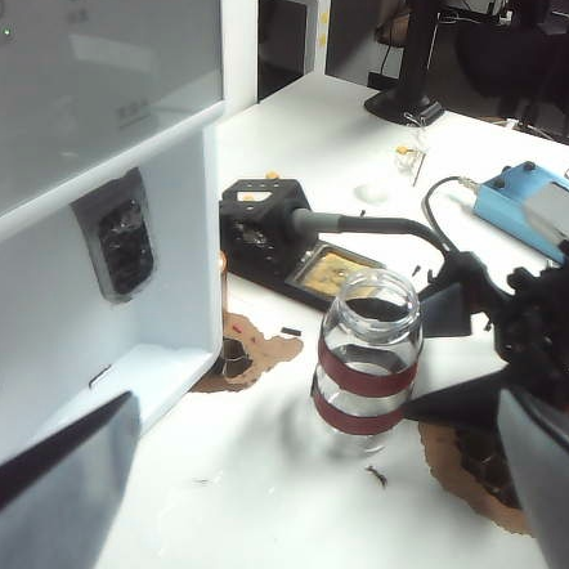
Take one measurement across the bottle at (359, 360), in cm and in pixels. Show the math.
Physical span ≈ 6.0 cm
Opposite edges: (317, 352), (416, 371)
Span in pixels = √((416 - 317)² + (371 - 352)²) = 101 px
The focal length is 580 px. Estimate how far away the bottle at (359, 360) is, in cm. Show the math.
Depth = focal length · physical span / span in pixels = 580 · 6.0 / 101 = 34.5 cm
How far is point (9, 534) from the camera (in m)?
0.068
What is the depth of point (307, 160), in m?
0.696
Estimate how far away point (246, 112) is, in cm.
78.6
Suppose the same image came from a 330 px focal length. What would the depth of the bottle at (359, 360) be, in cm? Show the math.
Depth = focal length · physical span / span in pixels = 330 · 6.0 / 101 = 19.6 cm
